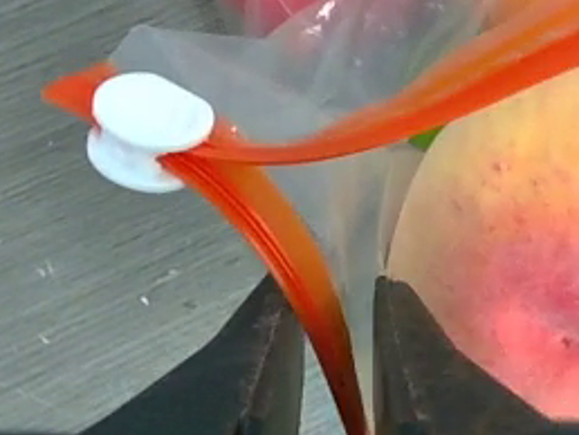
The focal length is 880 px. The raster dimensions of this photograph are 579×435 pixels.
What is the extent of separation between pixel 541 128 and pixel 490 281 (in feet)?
0.087

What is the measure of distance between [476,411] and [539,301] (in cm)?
5.8

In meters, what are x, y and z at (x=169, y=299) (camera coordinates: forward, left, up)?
(0.303, 0.040, -0.028)

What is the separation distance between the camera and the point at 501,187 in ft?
0.472

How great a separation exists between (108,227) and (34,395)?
0.198ft

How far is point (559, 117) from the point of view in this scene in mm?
142

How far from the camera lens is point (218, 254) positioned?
30.5cm

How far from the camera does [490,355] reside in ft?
0.469

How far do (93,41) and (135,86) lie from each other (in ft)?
0.597

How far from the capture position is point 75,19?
0.289 metres

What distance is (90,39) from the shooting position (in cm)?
29.0

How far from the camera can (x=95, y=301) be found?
29.8 centimetres

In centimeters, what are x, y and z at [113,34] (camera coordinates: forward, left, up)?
(29.1, 5.7, 6.0)

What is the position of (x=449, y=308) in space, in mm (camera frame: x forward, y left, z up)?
(147, -27, -15)

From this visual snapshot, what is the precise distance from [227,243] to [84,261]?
1.88 inches

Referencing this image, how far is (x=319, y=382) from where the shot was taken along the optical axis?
31.6 cm

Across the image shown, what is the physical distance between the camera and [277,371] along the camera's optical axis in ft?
0.347
